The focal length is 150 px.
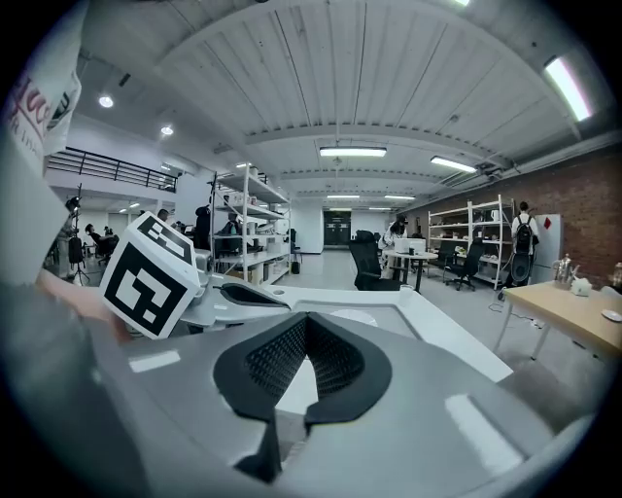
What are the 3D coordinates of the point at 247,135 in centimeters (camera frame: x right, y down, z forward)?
(-114.4, -196.9, 212.8)

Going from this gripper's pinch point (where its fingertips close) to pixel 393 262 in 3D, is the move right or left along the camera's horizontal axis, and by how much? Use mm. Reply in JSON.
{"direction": "right", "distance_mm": 1421}

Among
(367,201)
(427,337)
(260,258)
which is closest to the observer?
(427,337)

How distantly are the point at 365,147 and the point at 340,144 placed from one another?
0.616 m

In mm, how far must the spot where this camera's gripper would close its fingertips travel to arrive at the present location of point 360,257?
1739

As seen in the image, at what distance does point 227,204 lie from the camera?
1745mm

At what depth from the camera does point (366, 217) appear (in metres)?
4.810

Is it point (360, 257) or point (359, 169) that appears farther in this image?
point (359, 169)

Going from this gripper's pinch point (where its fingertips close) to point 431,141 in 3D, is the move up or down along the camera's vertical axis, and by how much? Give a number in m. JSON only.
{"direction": "up", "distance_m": 1.776}

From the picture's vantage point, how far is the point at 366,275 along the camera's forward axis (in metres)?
1.441

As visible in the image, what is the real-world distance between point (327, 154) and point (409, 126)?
146.3 centimetres

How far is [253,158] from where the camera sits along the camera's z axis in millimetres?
2595

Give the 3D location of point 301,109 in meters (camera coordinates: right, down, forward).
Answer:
(-0.140, -1.931, 1.625)

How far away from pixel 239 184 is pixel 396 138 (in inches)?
99.73

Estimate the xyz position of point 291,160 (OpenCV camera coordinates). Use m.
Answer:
(-0.495, -2.047, 3.216)

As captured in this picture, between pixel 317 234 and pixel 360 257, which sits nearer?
pixel 360 257

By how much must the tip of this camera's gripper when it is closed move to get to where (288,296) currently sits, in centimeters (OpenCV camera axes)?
(-9.9, 17.1, 53.0)

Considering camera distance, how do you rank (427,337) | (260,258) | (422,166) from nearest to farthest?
(427,337) → (260,258) → (422,166)

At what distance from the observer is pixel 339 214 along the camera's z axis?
4826 mm

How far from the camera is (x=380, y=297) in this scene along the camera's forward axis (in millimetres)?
604

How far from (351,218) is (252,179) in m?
3.762

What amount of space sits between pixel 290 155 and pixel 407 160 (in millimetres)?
2711

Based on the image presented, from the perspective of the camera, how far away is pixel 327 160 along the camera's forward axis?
315.0cm

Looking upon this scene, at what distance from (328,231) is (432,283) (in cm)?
335.7

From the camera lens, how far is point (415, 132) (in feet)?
5.703

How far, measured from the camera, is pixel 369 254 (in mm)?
1814

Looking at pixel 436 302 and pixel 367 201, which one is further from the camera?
pixel 367 201
